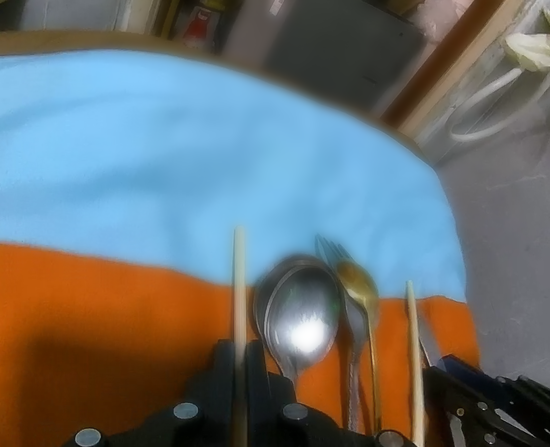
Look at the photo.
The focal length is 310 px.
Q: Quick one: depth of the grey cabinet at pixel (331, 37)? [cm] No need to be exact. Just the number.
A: 87
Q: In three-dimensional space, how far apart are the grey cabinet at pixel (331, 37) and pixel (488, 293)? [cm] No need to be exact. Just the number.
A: 85
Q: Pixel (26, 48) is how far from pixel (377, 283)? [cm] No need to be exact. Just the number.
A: 29
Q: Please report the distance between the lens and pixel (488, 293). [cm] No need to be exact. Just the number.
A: 62
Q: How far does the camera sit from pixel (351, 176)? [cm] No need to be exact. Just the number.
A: 21
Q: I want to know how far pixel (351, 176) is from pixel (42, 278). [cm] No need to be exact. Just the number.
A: 19
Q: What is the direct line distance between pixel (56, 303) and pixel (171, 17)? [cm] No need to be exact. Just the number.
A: 158
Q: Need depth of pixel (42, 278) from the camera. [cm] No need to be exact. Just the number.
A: 9
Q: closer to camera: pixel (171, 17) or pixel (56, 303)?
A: pixel (56, 303)
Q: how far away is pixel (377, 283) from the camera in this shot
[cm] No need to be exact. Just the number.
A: 18
